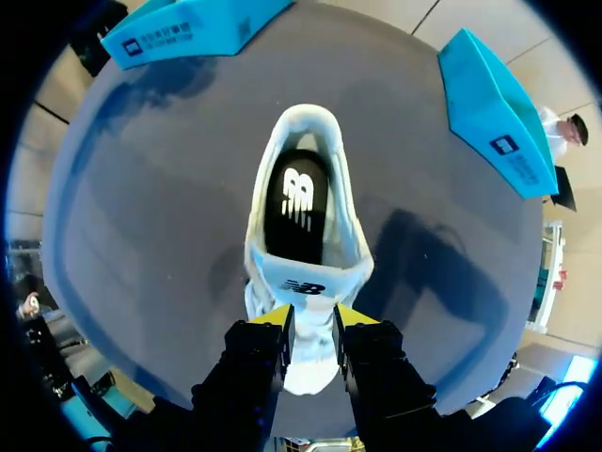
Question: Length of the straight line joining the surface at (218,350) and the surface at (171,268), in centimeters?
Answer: 13 centimeters

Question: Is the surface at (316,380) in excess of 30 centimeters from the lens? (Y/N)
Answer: N

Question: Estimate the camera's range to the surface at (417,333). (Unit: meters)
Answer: 0.25 meters

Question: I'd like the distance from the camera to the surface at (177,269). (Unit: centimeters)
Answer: 21 centimeters

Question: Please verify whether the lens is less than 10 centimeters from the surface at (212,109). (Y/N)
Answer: N

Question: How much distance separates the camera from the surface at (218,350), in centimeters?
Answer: 21 centimeters

